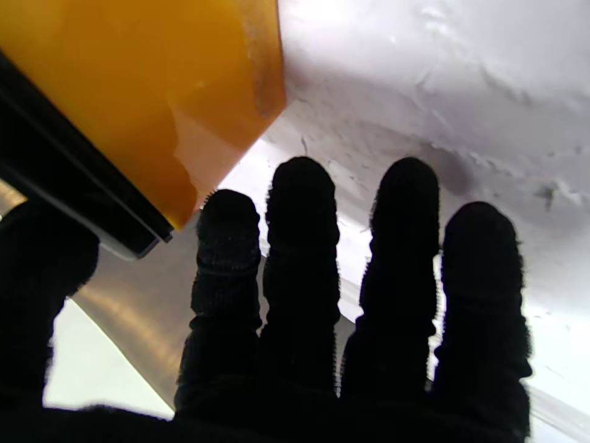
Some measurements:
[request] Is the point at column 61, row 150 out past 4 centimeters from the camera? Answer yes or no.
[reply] yes
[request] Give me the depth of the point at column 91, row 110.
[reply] about 6.7 centimeters
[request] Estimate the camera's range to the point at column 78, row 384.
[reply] about 35.9 centimeters
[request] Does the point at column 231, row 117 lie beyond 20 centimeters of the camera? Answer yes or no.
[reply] no
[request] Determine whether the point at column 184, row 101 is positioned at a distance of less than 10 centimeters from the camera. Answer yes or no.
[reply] yes
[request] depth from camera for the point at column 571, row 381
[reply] about 14.5 centimeters
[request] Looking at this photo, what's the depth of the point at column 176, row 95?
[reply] about 8.2 centimeters
